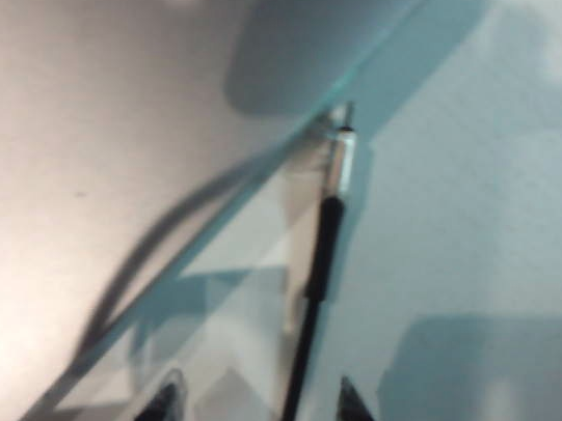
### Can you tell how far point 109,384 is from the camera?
Around 11.6 centimeters.

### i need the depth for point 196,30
10.2 centimeters from the camera.

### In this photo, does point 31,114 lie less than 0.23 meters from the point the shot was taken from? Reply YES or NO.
YES

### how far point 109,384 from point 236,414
approx 3.2 centimeters

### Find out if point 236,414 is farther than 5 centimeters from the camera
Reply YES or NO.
YES

